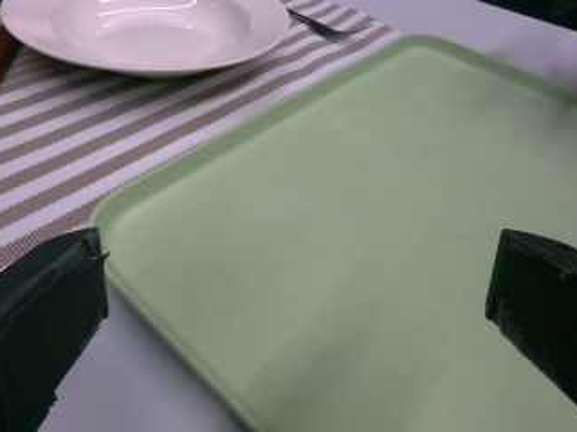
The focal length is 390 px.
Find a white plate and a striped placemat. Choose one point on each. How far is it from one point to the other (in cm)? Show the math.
White plate: at (148, 38), depth ≈ 32.8 cm
Striped placemat: at (82, 126), depth ≈ 25.0 cm
Offset in the image plane ≈ 9.5 cm
Depth offset = 32.8 - 25.0 = 7.8 cm
Total distance = √(offset in the image plane² + depth offset²) = √(9.5² + 7.8²) = 12.3 cm
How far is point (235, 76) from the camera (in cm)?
31.2
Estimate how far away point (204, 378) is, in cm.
14.4
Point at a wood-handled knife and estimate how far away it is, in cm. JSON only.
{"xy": [4, 45], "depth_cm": 28.6}
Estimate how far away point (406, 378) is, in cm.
16.0
